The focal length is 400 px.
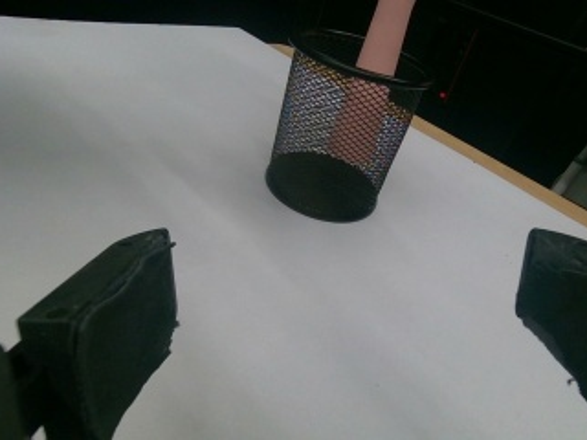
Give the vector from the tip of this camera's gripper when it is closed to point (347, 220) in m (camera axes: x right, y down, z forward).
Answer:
(0.022, -0.006, 0.154)

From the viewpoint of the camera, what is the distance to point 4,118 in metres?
0.271

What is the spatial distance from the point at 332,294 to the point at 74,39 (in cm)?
37.9

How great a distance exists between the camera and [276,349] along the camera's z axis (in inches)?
7.03

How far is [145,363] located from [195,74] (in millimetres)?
384

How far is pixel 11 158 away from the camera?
24.1cm

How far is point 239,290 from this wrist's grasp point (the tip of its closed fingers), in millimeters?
102

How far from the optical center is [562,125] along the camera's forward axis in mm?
1403

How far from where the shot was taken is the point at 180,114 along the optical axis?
0.335 m

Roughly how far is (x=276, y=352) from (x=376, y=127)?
13.4 cm

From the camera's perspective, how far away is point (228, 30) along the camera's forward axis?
57.2cm

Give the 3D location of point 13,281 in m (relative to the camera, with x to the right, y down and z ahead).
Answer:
(-0.120, 0.026, 0.177)

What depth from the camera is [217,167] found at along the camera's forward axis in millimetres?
285

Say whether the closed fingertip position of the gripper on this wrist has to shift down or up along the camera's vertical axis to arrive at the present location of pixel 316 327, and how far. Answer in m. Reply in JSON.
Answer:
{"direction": "down", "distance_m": 0.045}

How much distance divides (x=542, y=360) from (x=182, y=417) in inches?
7.24

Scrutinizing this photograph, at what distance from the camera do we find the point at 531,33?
0.932 metres

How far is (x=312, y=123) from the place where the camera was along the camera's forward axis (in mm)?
232

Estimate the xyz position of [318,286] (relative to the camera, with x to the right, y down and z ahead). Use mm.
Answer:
(14, 36, 214)

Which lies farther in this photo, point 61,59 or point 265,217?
point 61,59

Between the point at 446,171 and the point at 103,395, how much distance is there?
360 millimetres

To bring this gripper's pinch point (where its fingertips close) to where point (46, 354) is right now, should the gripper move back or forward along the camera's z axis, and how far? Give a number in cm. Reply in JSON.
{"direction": "back", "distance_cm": 5.2}

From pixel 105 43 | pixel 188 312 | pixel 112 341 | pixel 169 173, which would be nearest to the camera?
pixel 112 341

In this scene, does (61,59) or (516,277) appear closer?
(516,277)

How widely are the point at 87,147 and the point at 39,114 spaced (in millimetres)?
52

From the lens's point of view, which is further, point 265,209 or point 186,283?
point 265,209

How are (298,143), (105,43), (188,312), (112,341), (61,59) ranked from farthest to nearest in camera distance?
(105,43)
(61,59)
(298,143)
(188,312)
(112,341)

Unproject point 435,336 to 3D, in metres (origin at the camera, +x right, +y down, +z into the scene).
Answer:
(0.075, 0.061, 0.205)
